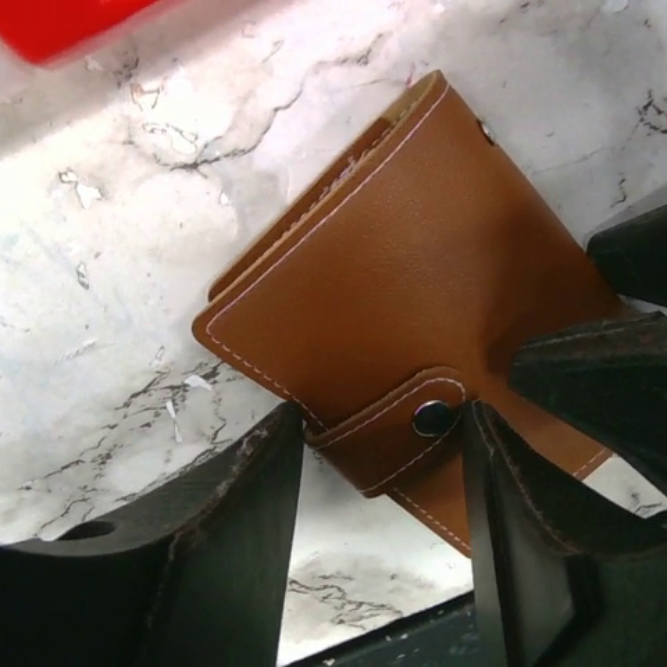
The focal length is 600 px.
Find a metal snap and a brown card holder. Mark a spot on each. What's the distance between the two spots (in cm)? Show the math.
Metal snap: at (437, 416), depth ≈ 14.3 cm
Brown card holder: at (416, 267), depth ≈ 13.1 cm
Gap in the image plane ≈ 3.4 cm
Depth gap = 14.3 − 13.1 = 1.2 cm
Total distance = √(gap in the image plane² + depth gap²) = √(3.4² + 1.2²) = 3.6 cm
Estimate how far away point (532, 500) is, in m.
0.09
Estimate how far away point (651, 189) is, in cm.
15.6
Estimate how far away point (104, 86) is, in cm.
12.2
